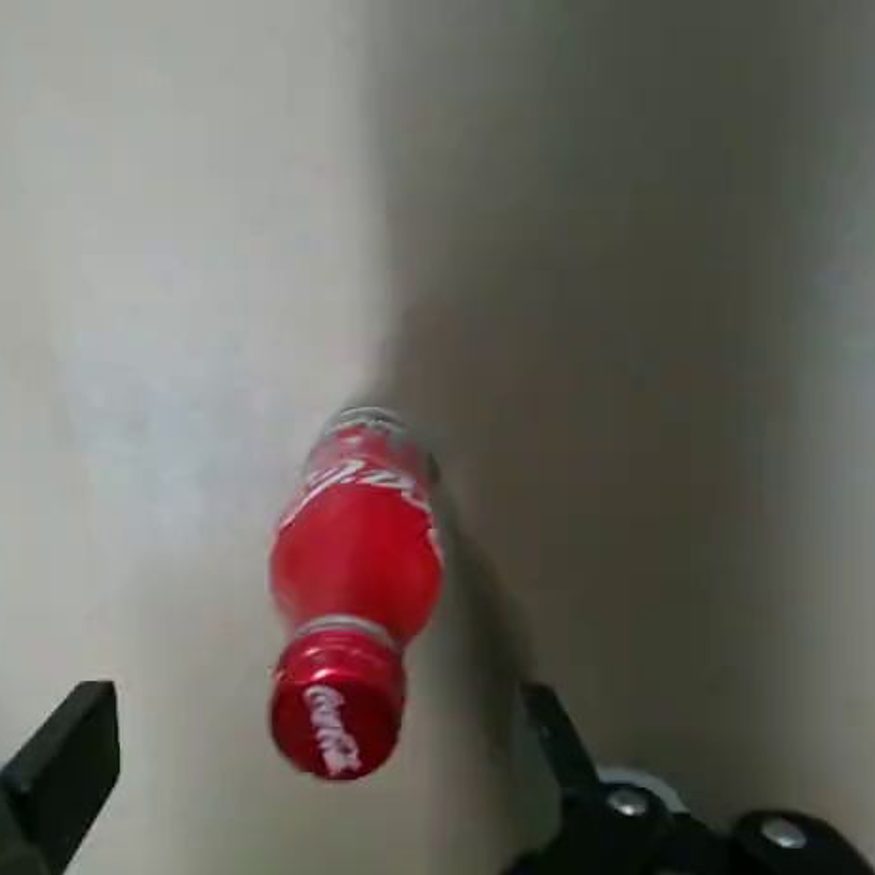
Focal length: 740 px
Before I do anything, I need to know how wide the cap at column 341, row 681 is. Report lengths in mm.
28 millimeters

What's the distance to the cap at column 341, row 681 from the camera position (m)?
0.151 meters

